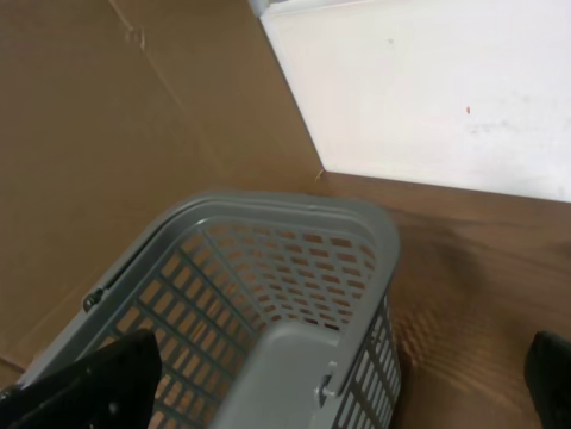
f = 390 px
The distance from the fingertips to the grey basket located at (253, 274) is forty-four centimetres.
